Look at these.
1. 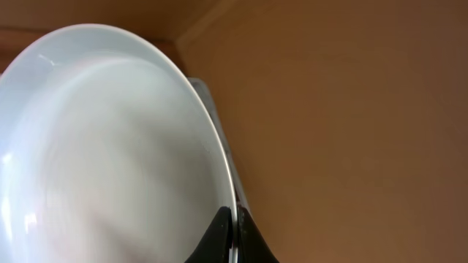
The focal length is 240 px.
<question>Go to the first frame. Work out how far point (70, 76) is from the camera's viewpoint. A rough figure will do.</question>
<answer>~143 millimetres</answer>
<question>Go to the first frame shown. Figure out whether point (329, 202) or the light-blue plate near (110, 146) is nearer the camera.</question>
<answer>The light-blue plate near (110, 146)</answer>
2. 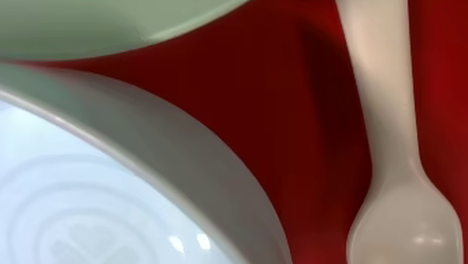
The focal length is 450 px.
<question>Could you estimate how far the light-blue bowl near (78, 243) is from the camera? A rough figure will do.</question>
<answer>~114 millimetres</answer>
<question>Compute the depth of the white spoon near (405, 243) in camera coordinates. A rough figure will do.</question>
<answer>~115 millimetres</answer>
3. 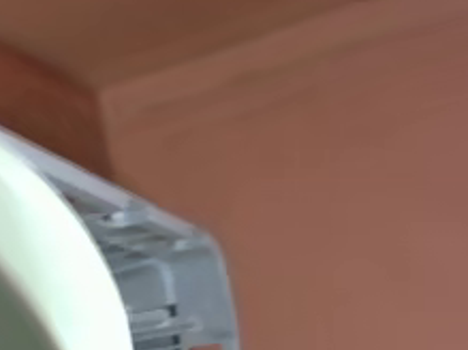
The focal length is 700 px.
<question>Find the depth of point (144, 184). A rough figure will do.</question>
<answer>~575 millimetres</answer>
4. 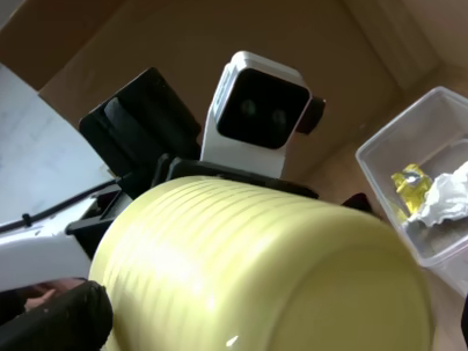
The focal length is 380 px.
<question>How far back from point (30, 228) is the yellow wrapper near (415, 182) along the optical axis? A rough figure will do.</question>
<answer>~186 millimetres</answer>
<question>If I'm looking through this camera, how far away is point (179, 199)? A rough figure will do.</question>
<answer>~118 millimetres</answer>
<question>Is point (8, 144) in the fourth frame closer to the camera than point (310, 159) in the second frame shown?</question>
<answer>No</answer>
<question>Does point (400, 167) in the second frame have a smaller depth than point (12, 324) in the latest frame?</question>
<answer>No</answer>
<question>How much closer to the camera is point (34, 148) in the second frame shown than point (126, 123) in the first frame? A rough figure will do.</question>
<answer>31 millimetres</answer>
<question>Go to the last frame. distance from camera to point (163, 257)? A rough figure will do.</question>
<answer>~99 millimetres</answer>
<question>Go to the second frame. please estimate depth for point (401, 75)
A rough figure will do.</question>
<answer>~101 millimetres</answer>
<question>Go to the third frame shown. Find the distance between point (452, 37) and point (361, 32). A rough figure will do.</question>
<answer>~60 millimetres</answer>
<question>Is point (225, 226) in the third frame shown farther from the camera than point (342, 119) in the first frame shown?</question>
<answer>Yes</answer>
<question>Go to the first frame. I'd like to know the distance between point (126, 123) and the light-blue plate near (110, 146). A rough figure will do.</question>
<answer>~20 millimetres</answer>
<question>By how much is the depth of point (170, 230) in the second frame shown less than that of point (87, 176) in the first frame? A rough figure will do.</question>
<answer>39 millimetres</answer>
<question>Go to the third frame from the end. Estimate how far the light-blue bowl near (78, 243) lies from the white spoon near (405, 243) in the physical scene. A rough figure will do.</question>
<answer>~84 millimetres</answer>
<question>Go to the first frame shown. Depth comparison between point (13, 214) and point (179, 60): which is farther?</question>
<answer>Point (179, 60)</answer>
